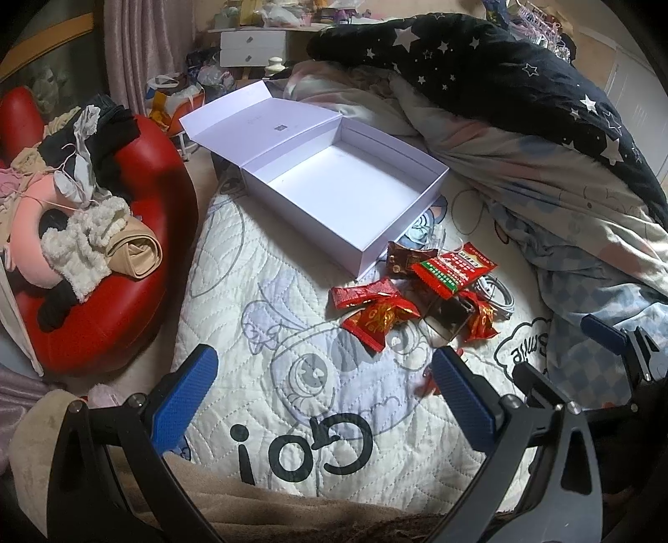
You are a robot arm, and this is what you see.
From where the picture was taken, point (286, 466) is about 19 centimetres away.
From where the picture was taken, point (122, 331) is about 44 centimetres away.
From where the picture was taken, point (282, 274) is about 31 centimetres away.
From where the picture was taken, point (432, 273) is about 28 centimetres away.
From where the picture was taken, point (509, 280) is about 32 centimetres away.
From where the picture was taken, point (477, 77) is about 28 centimetres away.
